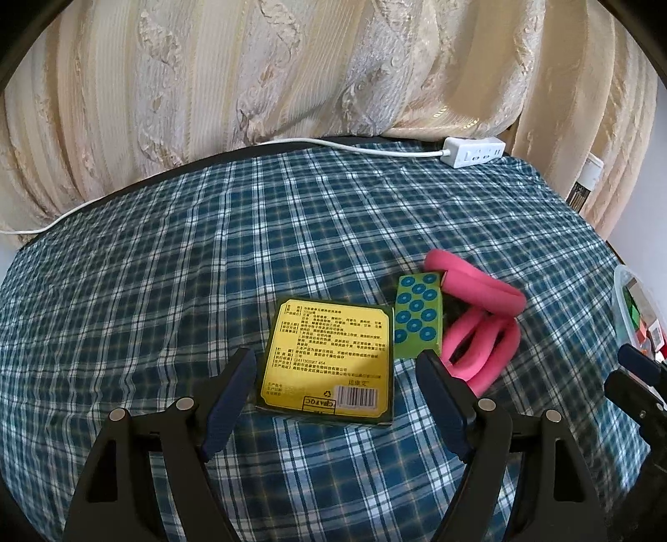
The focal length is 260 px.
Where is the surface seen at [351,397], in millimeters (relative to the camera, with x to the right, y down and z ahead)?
(8, 52, 109)

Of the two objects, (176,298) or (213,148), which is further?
(213,148)

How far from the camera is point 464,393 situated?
0.08 meters

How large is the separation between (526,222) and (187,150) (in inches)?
20.12

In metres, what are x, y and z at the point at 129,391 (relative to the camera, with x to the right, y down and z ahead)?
(-0.143, 0.075, 0.124)

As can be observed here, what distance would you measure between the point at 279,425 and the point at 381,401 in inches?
2.40

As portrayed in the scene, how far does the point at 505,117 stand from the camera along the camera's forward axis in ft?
0.90

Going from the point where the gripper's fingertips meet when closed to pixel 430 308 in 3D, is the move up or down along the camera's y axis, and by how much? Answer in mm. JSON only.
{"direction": "up", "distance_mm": 19}

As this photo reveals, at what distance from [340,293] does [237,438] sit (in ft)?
0.39

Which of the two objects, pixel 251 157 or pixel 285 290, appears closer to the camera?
pixel 285 290

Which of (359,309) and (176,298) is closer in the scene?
(359,309)

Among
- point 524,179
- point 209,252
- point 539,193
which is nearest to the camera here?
point 209,252

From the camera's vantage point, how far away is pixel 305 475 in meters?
0.11

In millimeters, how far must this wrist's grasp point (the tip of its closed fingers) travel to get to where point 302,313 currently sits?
26

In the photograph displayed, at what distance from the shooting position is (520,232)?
0.25 m

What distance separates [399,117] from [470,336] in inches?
13.69

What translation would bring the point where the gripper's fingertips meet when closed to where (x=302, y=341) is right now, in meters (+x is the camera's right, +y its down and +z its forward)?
(-0.016, -0.006, -0.004)

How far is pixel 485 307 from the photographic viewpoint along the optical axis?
0.485 ft

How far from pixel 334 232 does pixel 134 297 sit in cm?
19.4

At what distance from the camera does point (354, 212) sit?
0.25 metres

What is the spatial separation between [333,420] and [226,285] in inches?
5.19

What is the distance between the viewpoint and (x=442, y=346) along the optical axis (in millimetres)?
146

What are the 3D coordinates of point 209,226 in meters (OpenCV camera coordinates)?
(-0.127, -0.057, 0.234)

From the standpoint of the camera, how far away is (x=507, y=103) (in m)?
0.25

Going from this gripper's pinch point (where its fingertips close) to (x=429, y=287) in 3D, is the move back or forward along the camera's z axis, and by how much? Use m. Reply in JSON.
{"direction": "forward", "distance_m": 0.031}

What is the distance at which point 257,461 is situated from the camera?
0.11 metres

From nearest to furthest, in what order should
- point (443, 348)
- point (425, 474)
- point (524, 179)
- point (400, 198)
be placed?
point (425, 474), point (443, 348), point (400, 198), point (524, 179)
